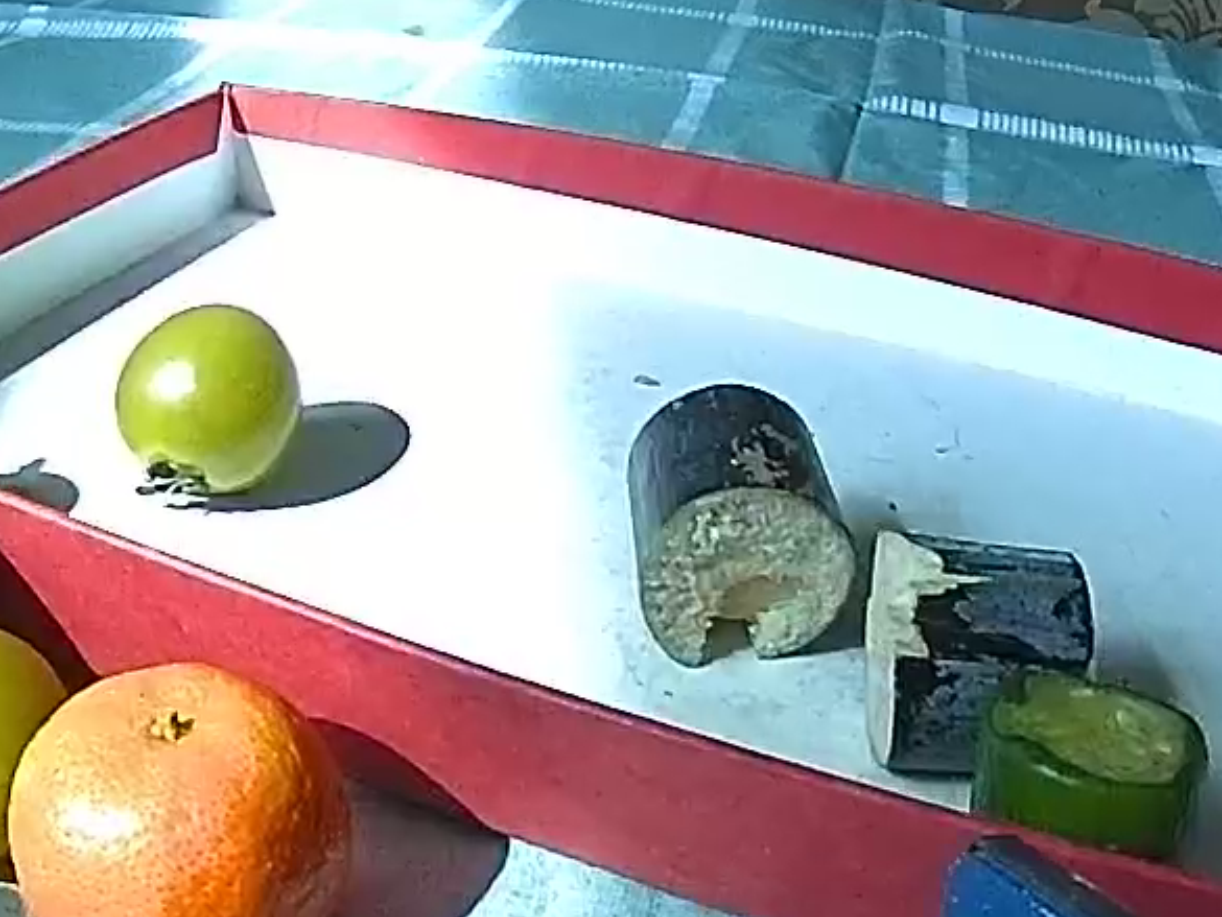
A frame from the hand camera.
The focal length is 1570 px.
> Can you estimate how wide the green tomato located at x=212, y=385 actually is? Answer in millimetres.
34 millimetres wide.
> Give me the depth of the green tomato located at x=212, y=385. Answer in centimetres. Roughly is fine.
27 centimetres from the camera.
